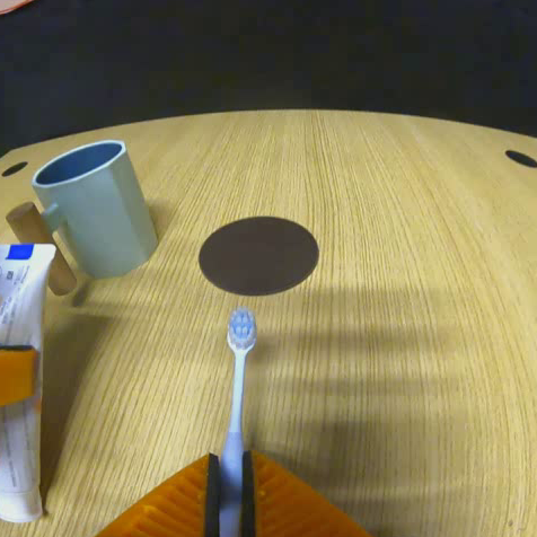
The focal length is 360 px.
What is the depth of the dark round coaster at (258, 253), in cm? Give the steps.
Physical span ≈ 8.8 cm
Edges: (199, 256), (318, 256)
Span in pixels = 318 - 199 = 119 px
Depth = focal length × physical span / span in pixels = 360 × 8.8 / 119 = 26.6 cm
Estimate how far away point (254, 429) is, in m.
0.173
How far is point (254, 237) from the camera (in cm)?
27.2
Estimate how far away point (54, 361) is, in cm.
21.7
